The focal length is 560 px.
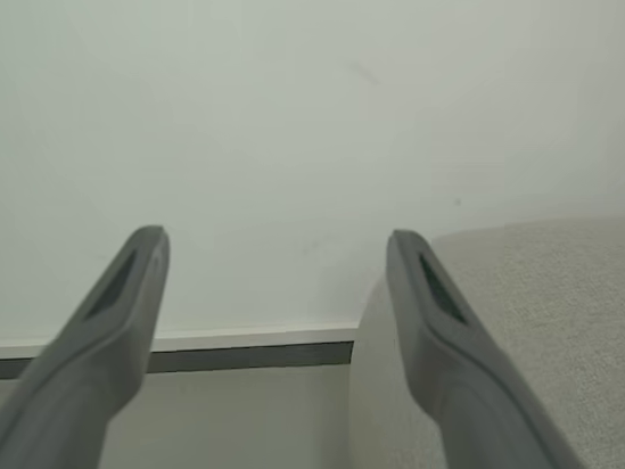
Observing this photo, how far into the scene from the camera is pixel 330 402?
785mm

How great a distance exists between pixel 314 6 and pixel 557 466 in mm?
616

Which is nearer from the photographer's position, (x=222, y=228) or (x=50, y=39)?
(x=50, y=39)

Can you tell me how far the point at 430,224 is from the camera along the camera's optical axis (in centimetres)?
74.9

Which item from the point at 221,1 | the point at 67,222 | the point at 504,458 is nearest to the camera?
the point at 504,458

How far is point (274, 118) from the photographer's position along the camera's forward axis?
0.669 m

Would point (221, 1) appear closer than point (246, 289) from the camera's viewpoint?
Yes

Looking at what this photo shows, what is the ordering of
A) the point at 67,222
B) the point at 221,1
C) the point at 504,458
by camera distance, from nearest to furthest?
the point at 504,458 < the point at 221,1 < the point at 67,222

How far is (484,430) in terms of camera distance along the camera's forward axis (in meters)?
0.072

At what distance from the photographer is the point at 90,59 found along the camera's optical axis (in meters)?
0.622

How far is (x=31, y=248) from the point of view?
729 millimetres

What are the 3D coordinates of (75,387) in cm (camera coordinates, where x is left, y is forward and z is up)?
(3.3, 7.6, -2.1)

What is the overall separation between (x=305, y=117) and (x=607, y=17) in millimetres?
365

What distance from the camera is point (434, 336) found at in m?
0.084

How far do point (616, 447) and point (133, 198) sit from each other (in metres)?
0.591

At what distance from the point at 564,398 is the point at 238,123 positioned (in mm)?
479

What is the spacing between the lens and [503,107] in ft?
2.232

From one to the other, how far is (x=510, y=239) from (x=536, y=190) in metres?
0.303

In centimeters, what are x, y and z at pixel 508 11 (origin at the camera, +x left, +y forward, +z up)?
(-22.0, 62.9, 25.3)

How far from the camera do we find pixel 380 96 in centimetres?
66.5

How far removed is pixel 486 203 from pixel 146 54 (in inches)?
18.36

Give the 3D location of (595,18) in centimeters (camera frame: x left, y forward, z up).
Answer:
(-32.3, 63.8, 24.8)

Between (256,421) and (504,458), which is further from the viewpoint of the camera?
(256,421)
